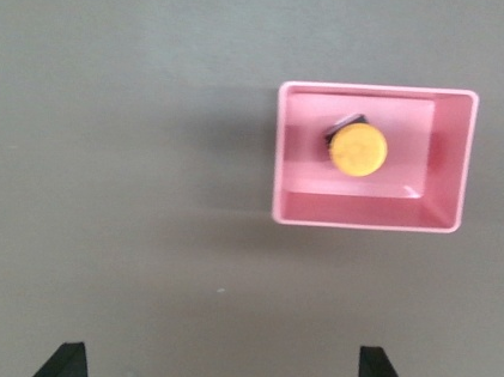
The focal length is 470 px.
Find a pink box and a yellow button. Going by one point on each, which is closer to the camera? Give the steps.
Pink box: at (447, 158), depth ≈ 38.0 cm
Yellow button: at (358, 152), depth ≈ 33.9 cm
Compare the depths: 33.9 < 38.0
Answer: yellow button
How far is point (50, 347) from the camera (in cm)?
47.7
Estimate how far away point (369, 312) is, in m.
0.46
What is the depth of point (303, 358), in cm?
47.0
